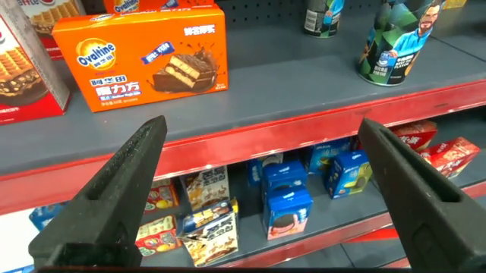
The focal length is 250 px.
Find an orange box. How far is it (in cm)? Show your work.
Position in the image: (146, 56)
Edge pixels: (68, 66), (225, 49)
Size in the image = √((225 - 68)² + (66 - 49)²) = 158 px
True size ≈ 16.9 cm
Depth = focal length × true size / size in the image = 250 × 16.9 / 158 = 26.7 cm
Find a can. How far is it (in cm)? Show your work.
Position in the image: (405, 19)
Edge pixels: (373, 26), (422, 48)
Size in the image = √((422 - 373)² + (48 - 26)²) = 54 px
True size ≈ 6.9 cm
Depth = focal length × true size / size in the image = 250 × 6.9 / 54 = 31.9 cm
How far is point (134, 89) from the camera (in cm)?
29.5
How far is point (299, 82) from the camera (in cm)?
35.8
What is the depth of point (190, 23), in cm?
26.8
